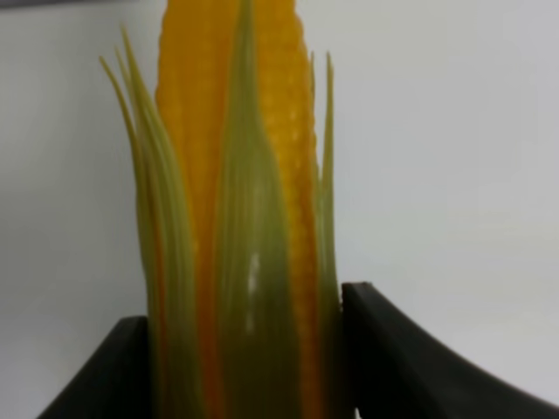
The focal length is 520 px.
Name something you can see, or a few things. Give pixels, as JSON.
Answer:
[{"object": "cob", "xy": [238, 217]}]

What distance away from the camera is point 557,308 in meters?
0.231
